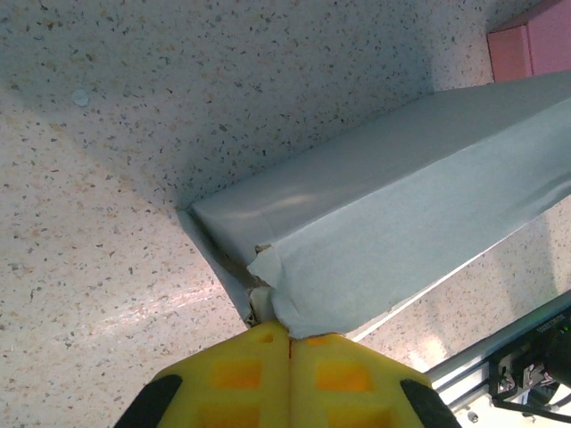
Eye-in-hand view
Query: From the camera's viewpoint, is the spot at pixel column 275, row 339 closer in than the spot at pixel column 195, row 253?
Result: Yes
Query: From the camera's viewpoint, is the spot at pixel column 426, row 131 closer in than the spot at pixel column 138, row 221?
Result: Yes
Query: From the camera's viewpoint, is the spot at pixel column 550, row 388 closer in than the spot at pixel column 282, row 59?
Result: No
